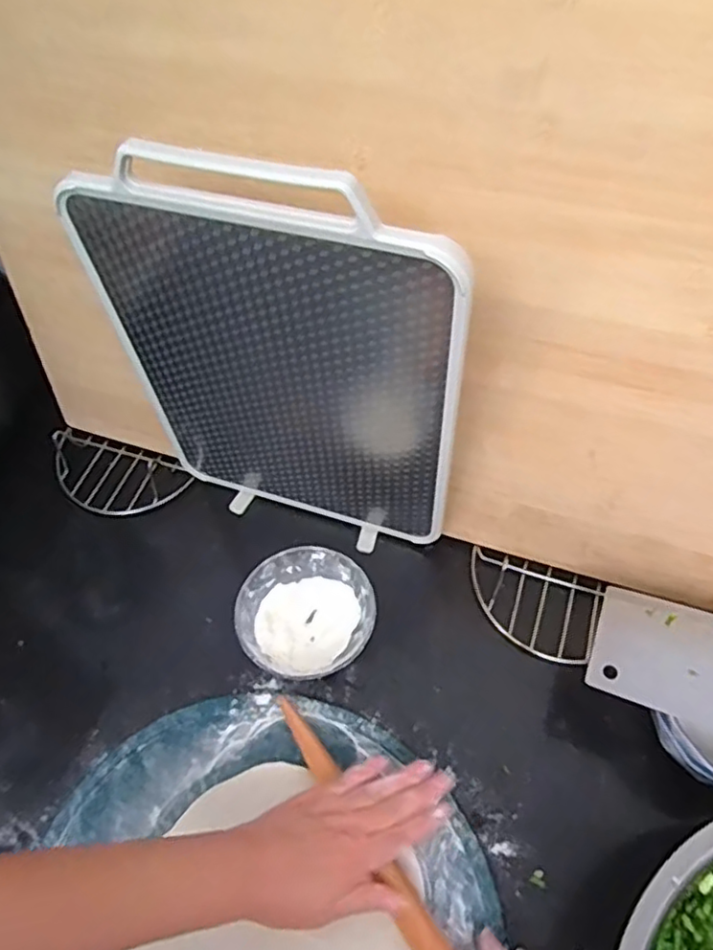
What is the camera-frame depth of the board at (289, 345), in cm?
51.5
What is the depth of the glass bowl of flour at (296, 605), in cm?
59.0
